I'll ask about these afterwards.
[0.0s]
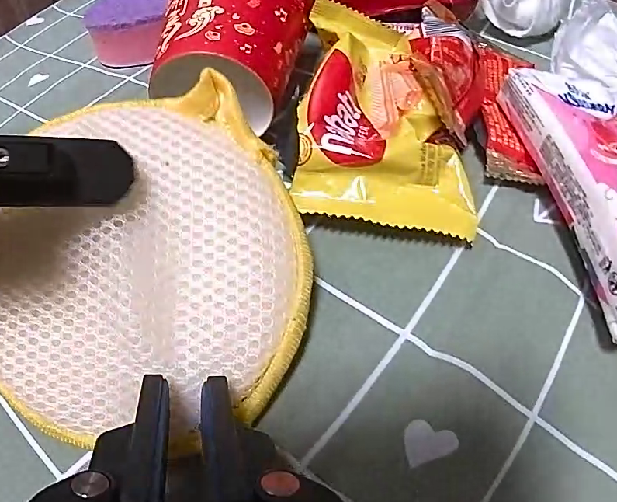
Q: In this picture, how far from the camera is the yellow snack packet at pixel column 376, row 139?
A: about 156 millimetres
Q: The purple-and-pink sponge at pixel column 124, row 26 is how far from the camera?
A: about 223 millimetres
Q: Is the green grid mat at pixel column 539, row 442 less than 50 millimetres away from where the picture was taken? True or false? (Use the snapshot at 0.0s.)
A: false
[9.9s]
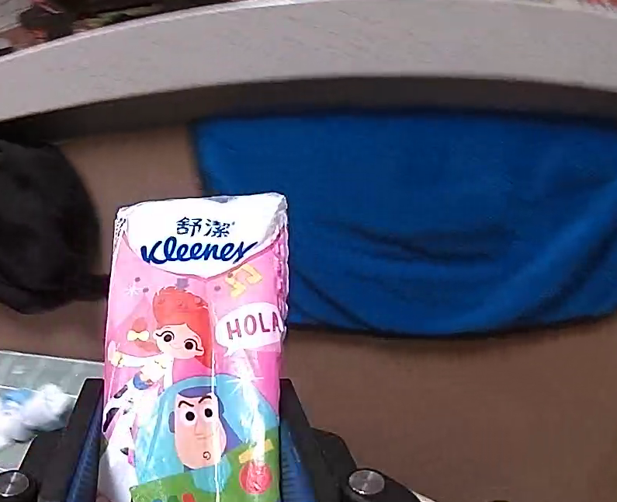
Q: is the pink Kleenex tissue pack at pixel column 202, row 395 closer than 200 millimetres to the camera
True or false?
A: true
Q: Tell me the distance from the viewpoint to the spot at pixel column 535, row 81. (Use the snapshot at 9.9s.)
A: about 274 millimetres
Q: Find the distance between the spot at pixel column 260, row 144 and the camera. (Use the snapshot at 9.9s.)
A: about 328 millimetres
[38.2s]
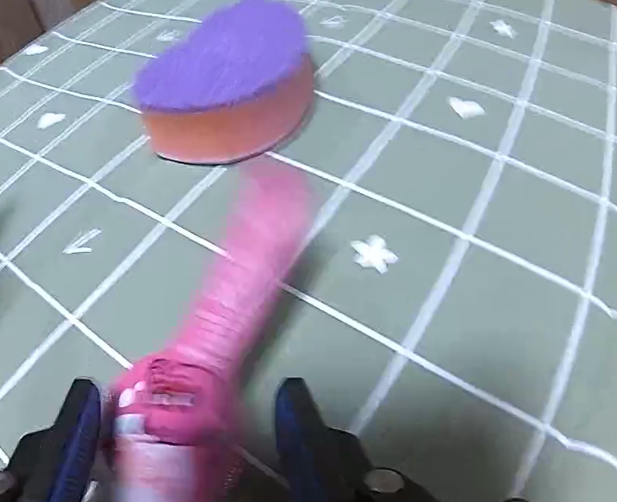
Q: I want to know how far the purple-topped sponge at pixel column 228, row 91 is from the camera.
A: about 173 millimetres
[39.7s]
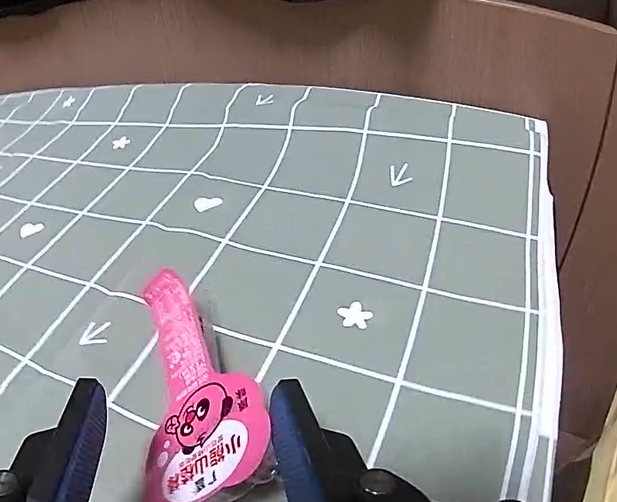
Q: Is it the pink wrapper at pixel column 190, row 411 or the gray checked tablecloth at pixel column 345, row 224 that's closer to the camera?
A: the pink wrapper
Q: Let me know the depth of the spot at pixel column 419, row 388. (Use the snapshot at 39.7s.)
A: about 167 millimetres
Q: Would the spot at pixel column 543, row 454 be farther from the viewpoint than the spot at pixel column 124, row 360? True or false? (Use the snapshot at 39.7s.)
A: false
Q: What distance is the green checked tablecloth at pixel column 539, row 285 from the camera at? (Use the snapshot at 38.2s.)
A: about 146 millimetres
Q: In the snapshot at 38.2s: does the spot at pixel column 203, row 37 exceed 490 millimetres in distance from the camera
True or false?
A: false
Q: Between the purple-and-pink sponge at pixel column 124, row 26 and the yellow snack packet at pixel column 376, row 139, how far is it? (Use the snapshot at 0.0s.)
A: about 159 millimetres
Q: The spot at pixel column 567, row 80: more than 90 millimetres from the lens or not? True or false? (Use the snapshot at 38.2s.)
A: true
